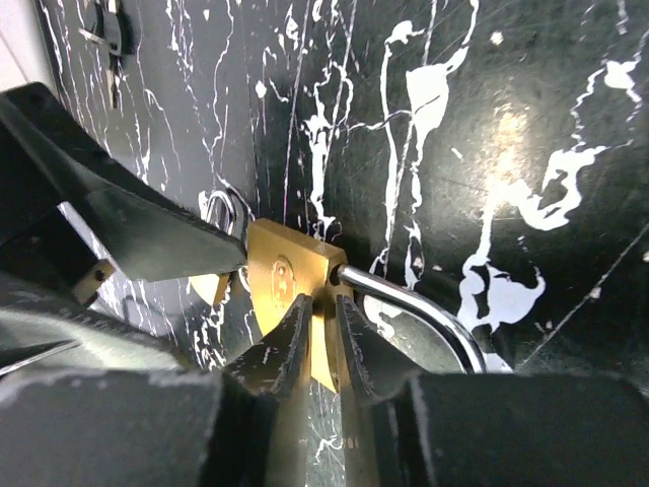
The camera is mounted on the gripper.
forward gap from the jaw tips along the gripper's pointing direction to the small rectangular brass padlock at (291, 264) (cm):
1.3
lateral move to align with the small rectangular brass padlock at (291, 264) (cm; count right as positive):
-1.2
